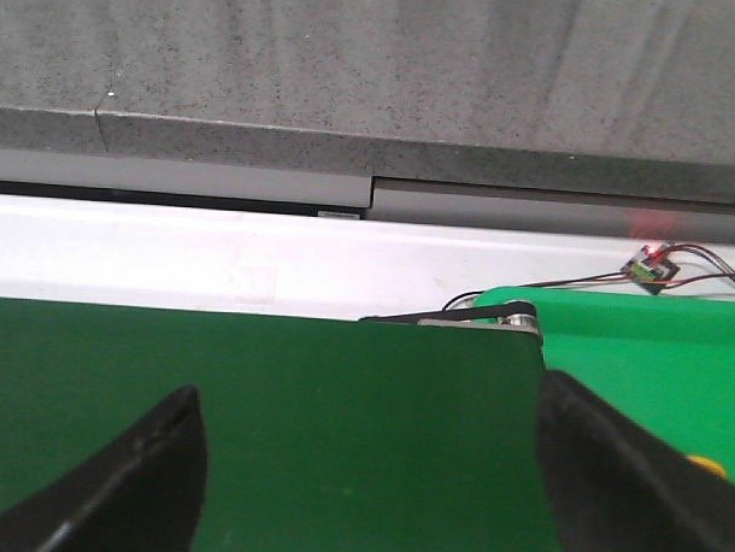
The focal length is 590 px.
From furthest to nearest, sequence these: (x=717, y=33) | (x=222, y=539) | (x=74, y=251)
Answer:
(x=717, y=33) > (x=74, y=251) > (x=222, y=539)

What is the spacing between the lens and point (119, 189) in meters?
0.529

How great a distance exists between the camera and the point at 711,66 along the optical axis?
1.946 feet

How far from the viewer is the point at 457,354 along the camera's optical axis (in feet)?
1.176

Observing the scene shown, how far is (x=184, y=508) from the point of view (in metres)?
0.102

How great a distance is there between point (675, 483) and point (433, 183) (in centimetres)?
45.3

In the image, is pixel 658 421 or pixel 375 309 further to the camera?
pixel 375 309

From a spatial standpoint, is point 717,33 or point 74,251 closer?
point 74,251

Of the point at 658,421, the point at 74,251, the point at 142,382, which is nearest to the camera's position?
the point at 142,382

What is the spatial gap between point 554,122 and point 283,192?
0.798 feet

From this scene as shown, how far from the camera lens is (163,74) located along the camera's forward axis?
1.678ft

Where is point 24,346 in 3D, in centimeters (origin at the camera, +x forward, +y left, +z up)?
(34.7, 19.8, -4.1)

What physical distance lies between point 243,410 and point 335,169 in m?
0.236

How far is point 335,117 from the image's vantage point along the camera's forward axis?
1.584ft

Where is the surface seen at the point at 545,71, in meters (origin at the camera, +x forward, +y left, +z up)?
(0.563, -0.170, 0.196)

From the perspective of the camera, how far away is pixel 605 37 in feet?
2.047

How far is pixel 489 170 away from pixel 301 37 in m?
0.238

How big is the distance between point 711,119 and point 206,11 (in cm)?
49.2

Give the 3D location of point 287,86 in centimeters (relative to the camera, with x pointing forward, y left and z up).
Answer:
(51.3, 7.0, 16.6)

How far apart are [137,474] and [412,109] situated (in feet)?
1.498

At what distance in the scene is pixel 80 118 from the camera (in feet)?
1.533

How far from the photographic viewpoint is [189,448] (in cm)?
10.3

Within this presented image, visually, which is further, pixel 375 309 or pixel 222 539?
pixel 375 309
